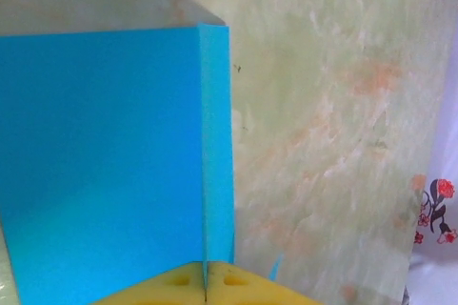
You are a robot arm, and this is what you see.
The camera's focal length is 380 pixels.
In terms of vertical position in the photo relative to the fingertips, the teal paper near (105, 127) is further up.
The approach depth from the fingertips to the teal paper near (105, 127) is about 0.028 meters.
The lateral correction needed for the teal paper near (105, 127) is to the left.
